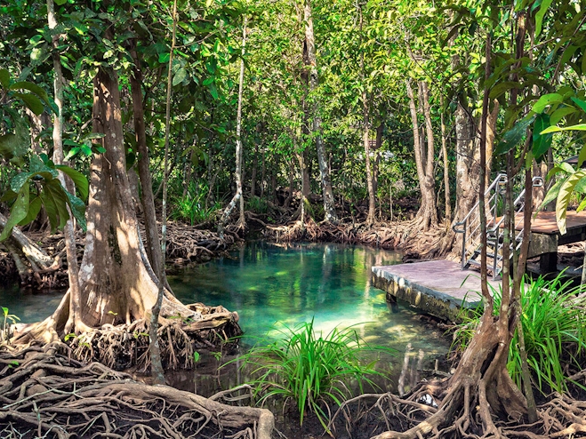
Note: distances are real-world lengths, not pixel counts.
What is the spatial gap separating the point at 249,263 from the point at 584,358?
8164mm

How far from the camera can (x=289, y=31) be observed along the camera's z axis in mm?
14344

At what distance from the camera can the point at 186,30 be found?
4.83 metres

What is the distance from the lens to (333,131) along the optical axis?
14.6 meters

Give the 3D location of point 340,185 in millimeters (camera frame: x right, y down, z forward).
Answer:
(1528, -1105, 18500)

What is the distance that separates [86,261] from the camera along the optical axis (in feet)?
19.5

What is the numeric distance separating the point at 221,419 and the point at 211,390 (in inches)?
60.2

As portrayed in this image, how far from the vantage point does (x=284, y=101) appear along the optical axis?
1448 centimetres

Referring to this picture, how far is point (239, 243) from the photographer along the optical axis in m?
14.6

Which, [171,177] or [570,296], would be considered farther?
[171,177]

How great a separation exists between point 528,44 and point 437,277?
3373 millimetres

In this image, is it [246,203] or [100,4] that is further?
[246,203]

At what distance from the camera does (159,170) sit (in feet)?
56.6

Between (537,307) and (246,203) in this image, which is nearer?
(537,307)

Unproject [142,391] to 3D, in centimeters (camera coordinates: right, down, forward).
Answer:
(-96, 111, 380)

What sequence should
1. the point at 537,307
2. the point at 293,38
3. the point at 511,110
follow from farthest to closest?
the point at 293,38 > the point at 537,307 > the point at 511,110

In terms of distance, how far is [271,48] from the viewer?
13003 millimetres

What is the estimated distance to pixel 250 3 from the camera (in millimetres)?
10566

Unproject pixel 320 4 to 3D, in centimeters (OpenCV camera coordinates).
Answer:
(66, -506, 1354)

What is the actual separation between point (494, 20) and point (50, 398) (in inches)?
140

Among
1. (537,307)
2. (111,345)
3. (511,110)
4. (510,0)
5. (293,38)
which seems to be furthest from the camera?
(293,38)

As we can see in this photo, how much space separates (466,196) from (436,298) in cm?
410

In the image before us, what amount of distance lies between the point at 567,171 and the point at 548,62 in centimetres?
164
